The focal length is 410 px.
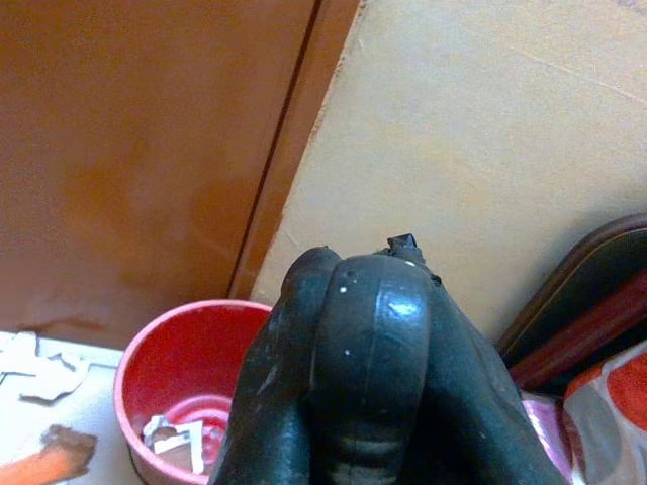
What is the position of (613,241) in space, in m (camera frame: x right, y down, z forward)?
(0.379, 0.008, 0.542)

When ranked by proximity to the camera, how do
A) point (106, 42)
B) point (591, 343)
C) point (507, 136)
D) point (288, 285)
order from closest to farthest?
1. point (288, 285)
2. point (106, 42)
3. point (507, 136)
4. point (591, 343)

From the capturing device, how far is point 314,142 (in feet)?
1.642

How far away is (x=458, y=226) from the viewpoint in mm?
590

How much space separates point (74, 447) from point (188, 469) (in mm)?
194

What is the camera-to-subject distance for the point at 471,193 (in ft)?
1.810

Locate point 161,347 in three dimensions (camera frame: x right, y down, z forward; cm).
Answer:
(-25.0, 16.8, 61.7)

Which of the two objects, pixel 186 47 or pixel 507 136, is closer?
pixel 186 47

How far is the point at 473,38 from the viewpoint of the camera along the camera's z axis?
419mm

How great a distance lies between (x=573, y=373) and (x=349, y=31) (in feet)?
1.913

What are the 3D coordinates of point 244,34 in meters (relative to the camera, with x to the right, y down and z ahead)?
(-0.084, -0.205, 0.415)

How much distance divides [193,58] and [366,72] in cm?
18.4

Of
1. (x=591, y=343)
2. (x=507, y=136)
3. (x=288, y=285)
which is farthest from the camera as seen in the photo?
(x=591, y=343)

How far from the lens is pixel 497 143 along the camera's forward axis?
50.2 centimetres

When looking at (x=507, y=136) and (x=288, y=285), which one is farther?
(x=507, y=136)

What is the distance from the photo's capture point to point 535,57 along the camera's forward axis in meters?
0.432

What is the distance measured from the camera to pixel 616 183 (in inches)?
21.55

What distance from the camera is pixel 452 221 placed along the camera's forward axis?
584mm

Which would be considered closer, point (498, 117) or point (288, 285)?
point (288, 285)

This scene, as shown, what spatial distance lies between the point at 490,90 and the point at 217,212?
38.0 cm

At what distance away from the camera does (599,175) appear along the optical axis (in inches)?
21.18

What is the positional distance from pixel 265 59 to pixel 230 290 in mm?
393

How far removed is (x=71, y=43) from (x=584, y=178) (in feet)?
2.058
